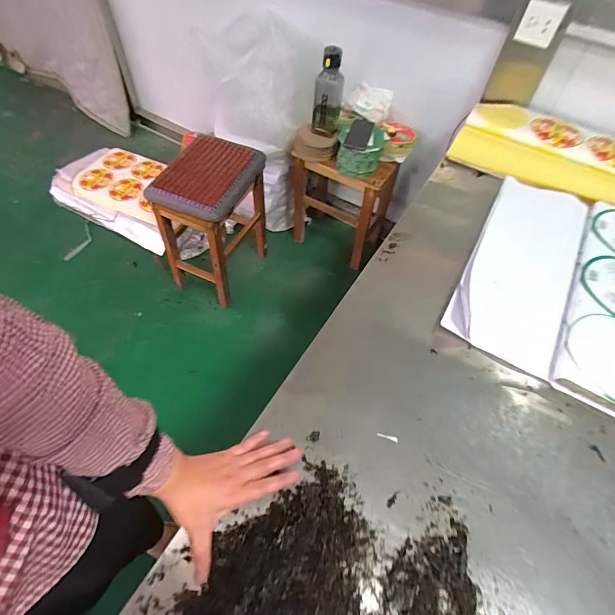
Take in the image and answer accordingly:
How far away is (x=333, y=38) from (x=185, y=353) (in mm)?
1239

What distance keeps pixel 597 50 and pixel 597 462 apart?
1.115 metres

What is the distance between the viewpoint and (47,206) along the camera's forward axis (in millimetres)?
1685

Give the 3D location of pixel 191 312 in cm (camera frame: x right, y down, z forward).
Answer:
(-43.3, 2.0, 144.6)

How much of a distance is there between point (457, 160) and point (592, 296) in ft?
1.581

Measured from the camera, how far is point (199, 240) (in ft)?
5.145

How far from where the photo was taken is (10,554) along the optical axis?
1.396 feet

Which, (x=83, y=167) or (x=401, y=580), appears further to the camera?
(x=83, y=167)

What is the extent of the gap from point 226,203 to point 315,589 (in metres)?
0.980

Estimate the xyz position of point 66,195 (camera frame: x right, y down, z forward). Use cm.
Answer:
(-99.9, -46.2, 160.0)

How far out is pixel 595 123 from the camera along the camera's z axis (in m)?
1.173

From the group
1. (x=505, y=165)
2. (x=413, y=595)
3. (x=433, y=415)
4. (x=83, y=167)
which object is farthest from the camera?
(x=83, y=167)

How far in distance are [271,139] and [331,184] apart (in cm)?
36.6

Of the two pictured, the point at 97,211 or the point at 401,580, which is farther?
the point at 97,211

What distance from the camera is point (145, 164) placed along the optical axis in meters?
1.612

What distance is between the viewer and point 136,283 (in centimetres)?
150.1

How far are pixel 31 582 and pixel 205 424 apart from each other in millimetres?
754

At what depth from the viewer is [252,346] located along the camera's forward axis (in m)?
1.391

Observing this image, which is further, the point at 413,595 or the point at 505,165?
the point at 505,165

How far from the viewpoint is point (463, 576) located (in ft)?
1.579

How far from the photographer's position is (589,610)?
472mm

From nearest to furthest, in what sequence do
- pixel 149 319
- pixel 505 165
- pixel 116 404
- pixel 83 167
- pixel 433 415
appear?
pixel 116 404 → pixel 433 415 → pixel 505 165 → pixel 149 319 → pixel 83 167

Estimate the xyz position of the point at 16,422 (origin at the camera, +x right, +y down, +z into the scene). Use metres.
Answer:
(-0.250, 0.099, 0.333)
